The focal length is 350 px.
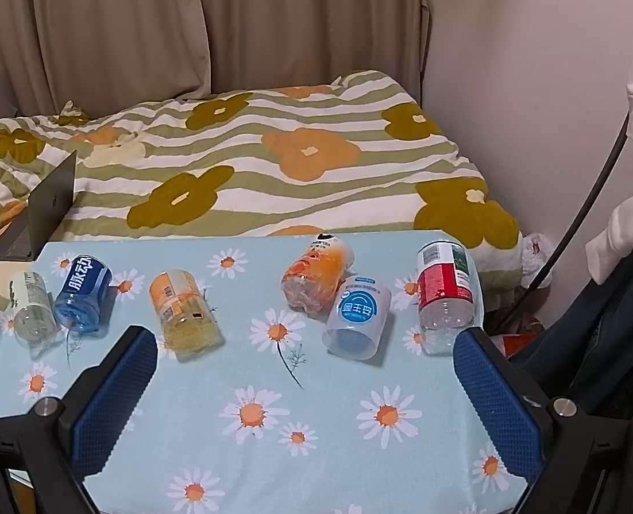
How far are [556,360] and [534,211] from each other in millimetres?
608

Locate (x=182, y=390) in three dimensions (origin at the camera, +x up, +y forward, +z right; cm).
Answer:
(-14.8, 34.5, -14.4)

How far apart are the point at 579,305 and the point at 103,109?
196.1 cm

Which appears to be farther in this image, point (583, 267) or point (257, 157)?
point (257, 157)

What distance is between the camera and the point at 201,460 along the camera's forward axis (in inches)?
11.49

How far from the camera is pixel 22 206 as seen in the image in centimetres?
88.8

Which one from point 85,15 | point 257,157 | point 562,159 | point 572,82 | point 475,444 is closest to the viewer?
point 475,444

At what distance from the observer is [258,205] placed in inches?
32.34

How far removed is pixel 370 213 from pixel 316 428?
1.548 ft

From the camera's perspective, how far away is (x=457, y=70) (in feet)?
3.69

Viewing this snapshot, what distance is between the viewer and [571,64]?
57.4cm

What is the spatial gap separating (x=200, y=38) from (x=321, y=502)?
1509 millimetres

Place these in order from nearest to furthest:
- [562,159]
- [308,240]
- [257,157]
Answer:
[308,240]
[562,159]
[257,157]

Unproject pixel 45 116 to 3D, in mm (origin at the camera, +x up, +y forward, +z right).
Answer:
(655, 1234, -1318)

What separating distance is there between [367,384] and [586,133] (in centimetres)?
73.9

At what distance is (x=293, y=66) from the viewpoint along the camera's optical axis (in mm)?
1460

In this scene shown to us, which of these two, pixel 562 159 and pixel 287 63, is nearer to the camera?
pixel 562 159

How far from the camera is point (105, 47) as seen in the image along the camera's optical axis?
3.893 ft

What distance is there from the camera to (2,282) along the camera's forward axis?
66.6 centimetres

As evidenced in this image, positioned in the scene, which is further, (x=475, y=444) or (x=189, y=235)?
(x=189, y=235)

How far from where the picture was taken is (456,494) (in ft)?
0.85

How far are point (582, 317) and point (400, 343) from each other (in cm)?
24.1

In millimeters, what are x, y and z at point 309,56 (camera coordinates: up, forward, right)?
(921, 1441, -24)
